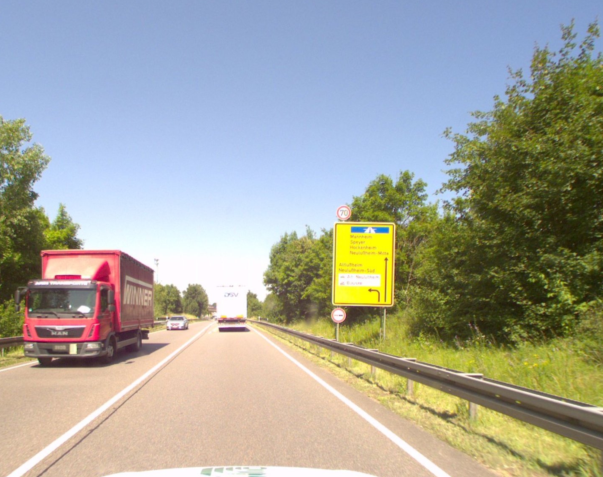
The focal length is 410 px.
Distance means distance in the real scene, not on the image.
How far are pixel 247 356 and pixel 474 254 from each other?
313 inches

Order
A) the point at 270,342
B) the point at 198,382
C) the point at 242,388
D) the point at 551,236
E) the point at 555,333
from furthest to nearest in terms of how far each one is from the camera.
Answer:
the point at 270,342 > the point at 551,236 > the point at 555,333 > the point at 198,382 > the point at 242,388

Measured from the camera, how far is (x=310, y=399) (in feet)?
22.9

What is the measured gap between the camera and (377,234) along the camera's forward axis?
18023mm

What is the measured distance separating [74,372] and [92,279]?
4480mm

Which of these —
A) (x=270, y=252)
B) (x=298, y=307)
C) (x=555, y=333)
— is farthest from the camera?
(x=270, y=252)

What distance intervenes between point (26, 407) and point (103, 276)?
23.6ft

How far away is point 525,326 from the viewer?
11.3 metres

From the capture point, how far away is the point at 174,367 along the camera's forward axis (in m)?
10.8

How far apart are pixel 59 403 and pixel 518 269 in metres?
10.7

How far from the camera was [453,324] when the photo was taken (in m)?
13.8

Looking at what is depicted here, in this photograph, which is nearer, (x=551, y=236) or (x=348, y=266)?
(x=551, y=236)

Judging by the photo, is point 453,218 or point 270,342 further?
point 270,342

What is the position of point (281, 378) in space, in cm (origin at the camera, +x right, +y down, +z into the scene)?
(-50, 322, 925)

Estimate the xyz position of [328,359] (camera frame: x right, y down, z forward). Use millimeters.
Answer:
(796, 3822, 12987)

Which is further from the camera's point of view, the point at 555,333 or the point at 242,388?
the point at 555,333

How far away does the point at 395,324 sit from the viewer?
756 inches

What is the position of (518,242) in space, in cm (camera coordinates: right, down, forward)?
(539, 22, 1179)

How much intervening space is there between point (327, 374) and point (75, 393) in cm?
594

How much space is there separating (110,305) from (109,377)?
3.52 metres

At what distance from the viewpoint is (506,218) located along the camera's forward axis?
1288cm

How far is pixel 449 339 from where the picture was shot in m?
14.4

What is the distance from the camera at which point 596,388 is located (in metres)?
7.54
